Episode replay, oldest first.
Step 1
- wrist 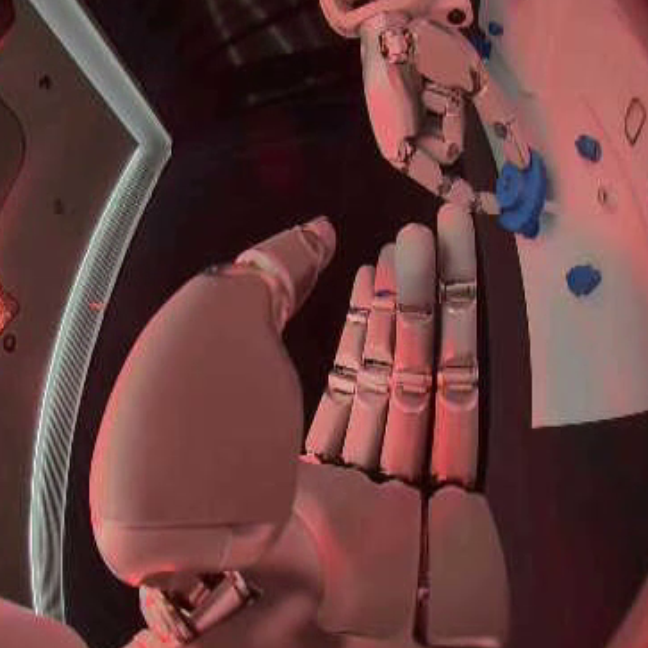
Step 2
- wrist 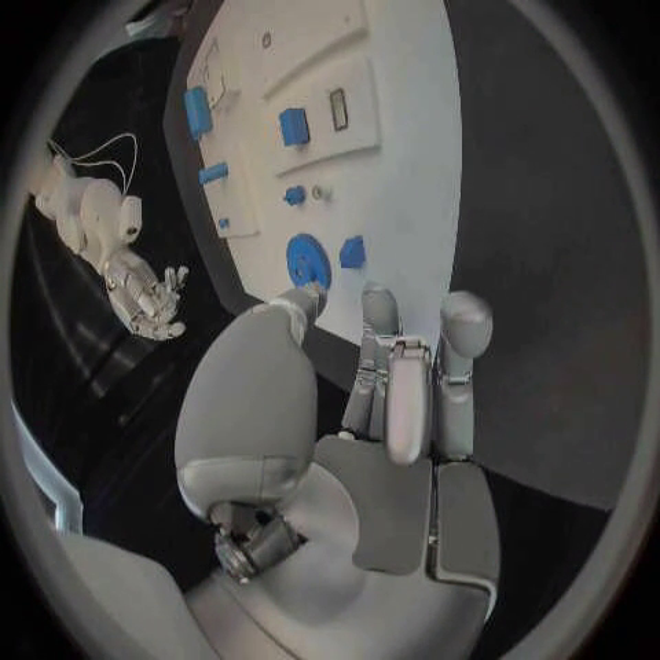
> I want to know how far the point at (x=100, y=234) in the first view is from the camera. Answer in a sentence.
The estimated depth of the point at (x=100, y=234) in the first view from the camera is 0.801 metres.
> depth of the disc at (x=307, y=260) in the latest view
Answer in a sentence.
The depth of the disc at (x=307, y=260) in the latest view is 0.184 metres.
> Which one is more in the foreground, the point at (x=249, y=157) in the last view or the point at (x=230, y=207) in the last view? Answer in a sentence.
Between the point at (x=249, y=157) in the last view and the point at (x=230, y=207) in the last view, the lens is nearest to the point at (x=249, y=157) in the last view.
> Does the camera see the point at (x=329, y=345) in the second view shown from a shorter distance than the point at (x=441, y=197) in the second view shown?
no
